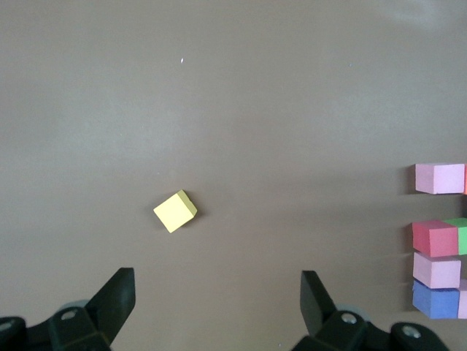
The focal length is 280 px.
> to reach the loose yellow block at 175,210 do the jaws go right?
No.
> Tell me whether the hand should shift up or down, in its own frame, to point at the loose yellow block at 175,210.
Down.
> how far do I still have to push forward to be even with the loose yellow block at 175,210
Approx. 40.1 centimeters.
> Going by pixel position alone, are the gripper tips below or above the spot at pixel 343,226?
Below.
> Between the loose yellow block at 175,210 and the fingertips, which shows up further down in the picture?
The fingertips.
